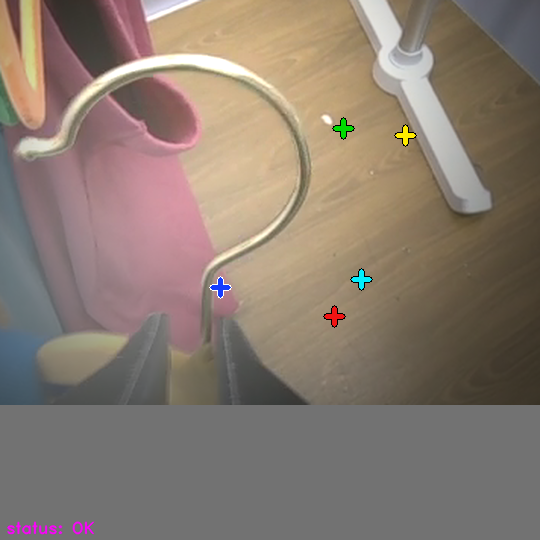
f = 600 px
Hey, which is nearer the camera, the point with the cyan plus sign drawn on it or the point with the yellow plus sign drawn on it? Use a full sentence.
Of the point with the cyan plus sign drawn on it and the point with the yellow plus sign drawn on it, the one in front from the camera's view is the point with the cyan plus sign drawn on it.

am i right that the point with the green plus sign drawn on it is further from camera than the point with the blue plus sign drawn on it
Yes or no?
yes

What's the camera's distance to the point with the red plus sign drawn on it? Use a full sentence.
The range from the camera to the point with the red plus sign drawn on it is 52.9 centimeters.

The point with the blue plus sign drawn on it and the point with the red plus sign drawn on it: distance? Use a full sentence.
The straight-line distance between the point with the blue plus sign drawn on it and the point with the red plus sign drawn on it is 10.5 centimeters.

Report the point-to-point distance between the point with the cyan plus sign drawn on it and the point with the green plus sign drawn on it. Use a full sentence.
Between the point with the cyan plus sign drawn on it and the point with the green plus sign drawn on it, the distance is 17.0 centimeters.

